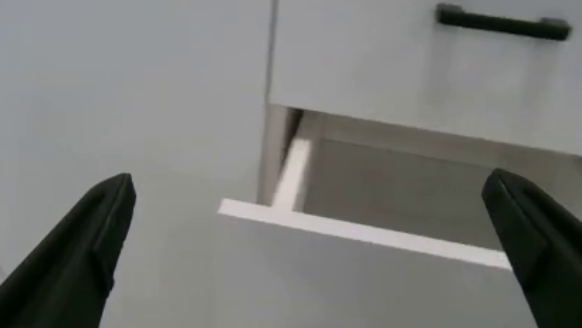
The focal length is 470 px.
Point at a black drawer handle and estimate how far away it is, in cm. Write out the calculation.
Location: (551, 27)
Edges: (437, 13), (569, 31)
Size in the image = sqrt((569 - 437)^2 + (31 - 13)^2) = 133 px
Physical size ≈ 10.0 cm
Depth = focal length * physical size / size in the image = 470 * 10.0 / 133 = 35.3 cm
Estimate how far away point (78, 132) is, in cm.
50.4
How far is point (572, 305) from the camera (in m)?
0.092
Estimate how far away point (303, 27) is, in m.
0.401
